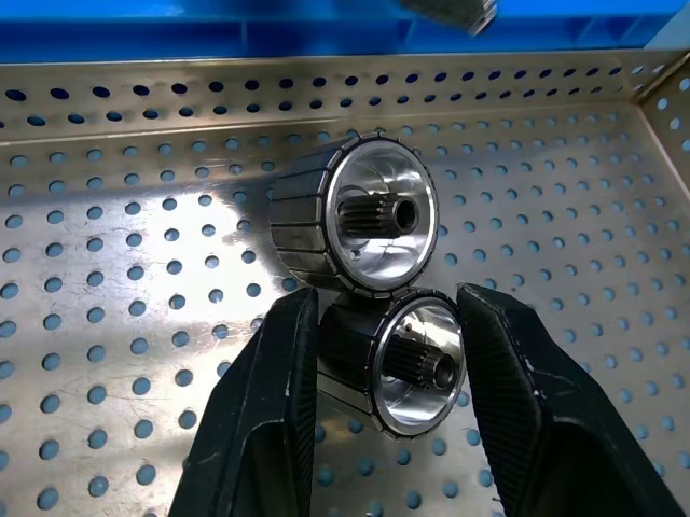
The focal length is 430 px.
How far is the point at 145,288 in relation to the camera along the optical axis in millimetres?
165

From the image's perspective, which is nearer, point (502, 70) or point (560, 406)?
point (560, 406)

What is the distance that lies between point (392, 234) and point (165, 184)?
12.0cm

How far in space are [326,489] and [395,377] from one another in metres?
0.072

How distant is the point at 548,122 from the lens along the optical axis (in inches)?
9.36

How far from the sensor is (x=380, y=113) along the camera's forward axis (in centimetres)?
21.8

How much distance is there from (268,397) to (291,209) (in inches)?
2.46

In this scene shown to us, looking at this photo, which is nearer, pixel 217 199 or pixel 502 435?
pixel 502 435

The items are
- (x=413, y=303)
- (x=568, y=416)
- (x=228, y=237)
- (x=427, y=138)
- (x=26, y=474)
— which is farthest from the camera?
(x=427, y=138)

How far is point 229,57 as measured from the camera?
16.8 centimetres

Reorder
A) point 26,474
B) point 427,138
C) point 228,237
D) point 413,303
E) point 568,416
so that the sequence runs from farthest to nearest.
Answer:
point 427,138
point 228,237
point 26,474
point 413,303
point 568,416

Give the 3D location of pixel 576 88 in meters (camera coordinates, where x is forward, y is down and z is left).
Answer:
(0.234, -0.095, -0.133)

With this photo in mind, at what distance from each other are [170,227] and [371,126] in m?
0.110

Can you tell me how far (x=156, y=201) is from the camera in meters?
0.180

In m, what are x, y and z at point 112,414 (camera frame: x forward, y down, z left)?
(0.147, 0.055, 0.080)

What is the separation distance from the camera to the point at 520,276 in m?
0.199

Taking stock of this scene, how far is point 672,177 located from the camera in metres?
0.237

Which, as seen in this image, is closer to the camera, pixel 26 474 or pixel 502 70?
pixel 26 474

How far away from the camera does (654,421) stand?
18.0cm

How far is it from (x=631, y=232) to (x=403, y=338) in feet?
0.592

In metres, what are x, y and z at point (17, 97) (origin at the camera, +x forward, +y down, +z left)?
(0.160, -0.062, 0.123)

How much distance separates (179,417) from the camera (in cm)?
15.1

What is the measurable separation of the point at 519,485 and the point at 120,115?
19.1 cm
